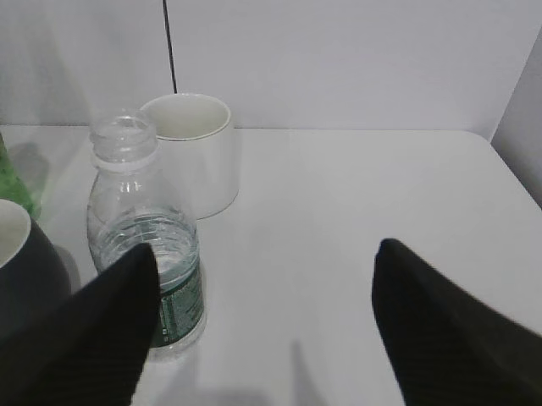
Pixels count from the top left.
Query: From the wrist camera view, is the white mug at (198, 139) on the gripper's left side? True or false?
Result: True
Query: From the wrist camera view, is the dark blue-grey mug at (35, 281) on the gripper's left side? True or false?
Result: True
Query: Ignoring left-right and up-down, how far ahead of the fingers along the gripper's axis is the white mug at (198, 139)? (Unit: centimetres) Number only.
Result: 21.6
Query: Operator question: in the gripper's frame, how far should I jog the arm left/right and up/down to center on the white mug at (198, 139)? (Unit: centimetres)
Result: left: 5.2 / down: 2.8
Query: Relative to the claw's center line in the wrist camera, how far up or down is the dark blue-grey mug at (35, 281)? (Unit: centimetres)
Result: down: 8.0
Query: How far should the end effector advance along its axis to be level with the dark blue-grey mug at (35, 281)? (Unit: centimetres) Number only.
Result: 10.8
